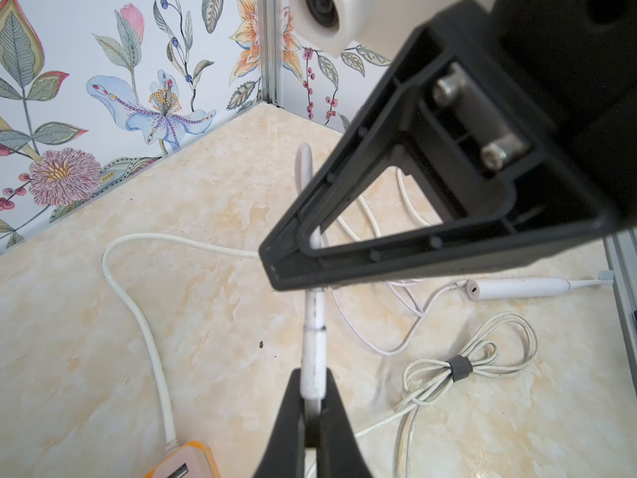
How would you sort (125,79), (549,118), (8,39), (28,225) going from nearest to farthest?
(549,118)
(8,39)
(28,225)
(125,79)

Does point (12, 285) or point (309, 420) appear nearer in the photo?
point (309, 420)

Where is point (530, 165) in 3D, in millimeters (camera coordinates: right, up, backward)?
(45, 15, -57)

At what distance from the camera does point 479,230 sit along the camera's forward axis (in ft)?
0.203

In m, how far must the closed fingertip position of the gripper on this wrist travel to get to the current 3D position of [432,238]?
0.065

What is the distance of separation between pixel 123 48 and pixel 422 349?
0.553 meters

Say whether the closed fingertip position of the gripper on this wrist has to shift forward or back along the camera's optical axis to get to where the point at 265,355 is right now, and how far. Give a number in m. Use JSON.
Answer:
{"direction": "forward", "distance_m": 0.190}

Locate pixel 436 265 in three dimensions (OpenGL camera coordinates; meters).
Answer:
(0.028, -0.006, -0.065)

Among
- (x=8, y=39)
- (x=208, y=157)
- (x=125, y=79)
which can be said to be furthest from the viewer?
(x=208, y=157)

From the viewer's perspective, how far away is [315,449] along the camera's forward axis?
77mm

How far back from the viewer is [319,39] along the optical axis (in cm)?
11.3

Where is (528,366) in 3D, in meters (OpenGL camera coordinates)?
(0.235, -0.134, -0.308)

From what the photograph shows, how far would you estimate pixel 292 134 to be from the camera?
560 millimetres

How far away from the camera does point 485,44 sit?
0.212 feet

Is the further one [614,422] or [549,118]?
[614,422]

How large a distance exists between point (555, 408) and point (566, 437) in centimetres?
2.4

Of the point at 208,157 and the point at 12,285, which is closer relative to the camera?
the point at 12,285

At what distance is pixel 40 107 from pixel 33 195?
111 mm

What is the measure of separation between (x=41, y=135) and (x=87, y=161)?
63 millimetres

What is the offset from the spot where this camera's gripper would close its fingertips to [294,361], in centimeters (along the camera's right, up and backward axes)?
(-2.4, -7.3, -19.0)

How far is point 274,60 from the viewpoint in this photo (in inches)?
24.81

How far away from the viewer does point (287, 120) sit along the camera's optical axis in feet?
1.952

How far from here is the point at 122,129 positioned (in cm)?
42.1

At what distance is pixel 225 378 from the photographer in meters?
0.269

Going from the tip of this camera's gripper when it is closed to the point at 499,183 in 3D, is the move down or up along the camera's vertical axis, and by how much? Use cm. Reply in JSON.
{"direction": "up", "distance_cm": 6.0}

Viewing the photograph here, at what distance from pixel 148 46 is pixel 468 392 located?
2.009 ft

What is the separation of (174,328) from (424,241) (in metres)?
0.306
